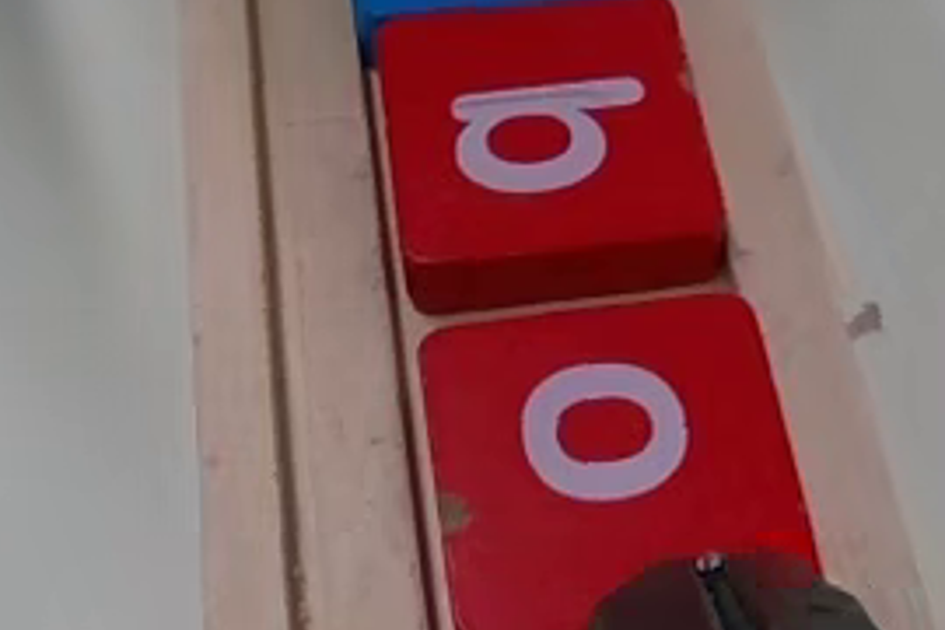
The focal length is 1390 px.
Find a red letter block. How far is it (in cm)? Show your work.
Position in the image: (607, 439)
Edge pixels: (440, 507), (790, 457)
Size in the image = sqrt((790 - 440)^2 + (507 - 457)^2) = 354 px
Actual size: about 3.1 cm
Depth = focal length * actual size / size in the image = 1390 * 3.1 / 354 = 12.2 cm
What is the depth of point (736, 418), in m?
0.12
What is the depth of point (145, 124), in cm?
15.2
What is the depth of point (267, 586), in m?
0.12
